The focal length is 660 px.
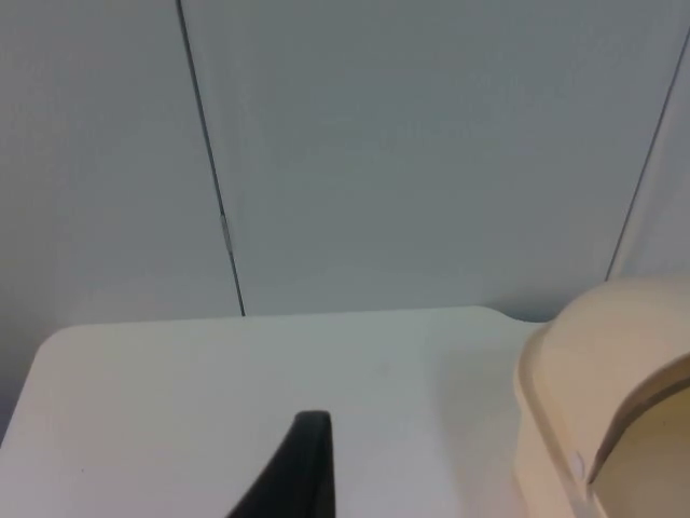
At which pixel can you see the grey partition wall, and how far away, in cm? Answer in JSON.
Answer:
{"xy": [432, 150], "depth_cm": 59.1}

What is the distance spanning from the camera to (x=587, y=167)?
61.6 centimetres

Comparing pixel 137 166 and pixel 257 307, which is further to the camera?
pixel 257 307

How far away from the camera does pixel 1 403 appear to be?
2.635 feet

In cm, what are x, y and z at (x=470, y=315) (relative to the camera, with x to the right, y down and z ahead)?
(13.4, 4.9, 72.8)

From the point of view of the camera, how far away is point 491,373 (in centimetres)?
66.7

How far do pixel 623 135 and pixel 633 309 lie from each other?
23.4cm

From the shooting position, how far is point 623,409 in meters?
0.383

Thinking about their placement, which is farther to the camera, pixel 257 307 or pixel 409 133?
pixel 257 307

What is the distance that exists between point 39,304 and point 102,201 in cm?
16.7

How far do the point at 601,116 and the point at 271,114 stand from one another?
285mm

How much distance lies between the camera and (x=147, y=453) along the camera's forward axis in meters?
0.606

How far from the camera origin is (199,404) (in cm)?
64.6

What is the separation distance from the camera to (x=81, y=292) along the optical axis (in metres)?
0.689

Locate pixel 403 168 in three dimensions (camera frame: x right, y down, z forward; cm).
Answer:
(5.0, -9.3, 60.3)

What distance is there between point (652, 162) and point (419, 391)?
0.306 meters

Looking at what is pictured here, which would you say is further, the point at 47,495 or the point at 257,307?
the point at 257,307

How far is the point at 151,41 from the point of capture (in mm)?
506
